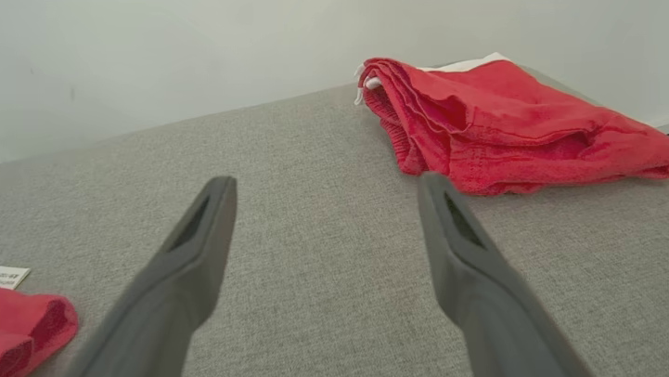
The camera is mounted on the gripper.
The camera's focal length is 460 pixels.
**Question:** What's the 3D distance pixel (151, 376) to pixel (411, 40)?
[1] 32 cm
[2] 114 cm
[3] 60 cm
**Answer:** 3

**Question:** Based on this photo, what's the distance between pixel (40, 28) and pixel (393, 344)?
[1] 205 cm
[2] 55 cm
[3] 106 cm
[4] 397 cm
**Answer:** 2

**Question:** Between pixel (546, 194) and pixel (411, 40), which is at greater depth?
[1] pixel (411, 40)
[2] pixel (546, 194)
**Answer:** 1

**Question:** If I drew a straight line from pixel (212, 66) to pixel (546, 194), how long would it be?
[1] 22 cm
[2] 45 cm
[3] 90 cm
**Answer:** 2

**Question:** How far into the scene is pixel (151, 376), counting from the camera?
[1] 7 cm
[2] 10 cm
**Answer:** 1

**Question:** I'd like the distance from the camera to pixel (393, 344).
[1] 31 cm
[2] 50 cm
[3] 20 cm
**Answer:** 3

